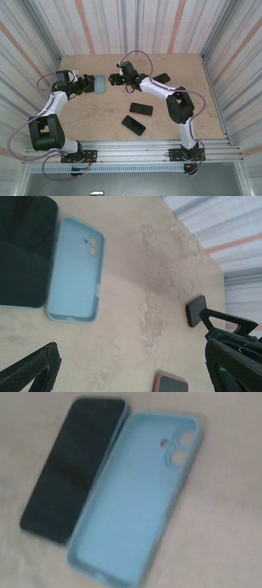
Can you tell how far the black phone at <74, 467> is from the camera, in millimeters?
roughly 325 mm
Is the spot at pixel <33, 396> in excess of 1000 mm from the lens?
no
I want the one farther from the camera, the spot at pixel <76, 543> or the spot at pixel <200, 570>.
the spot at pixel <76, 543>
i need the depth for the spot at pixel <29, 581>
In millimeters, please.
roughly 309 mm
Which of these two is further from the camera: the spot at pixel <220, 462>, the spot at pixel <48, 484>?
the spot at pixel <48, 484>
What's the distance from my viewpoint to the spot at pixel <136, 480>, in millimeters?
roughly 291 mm
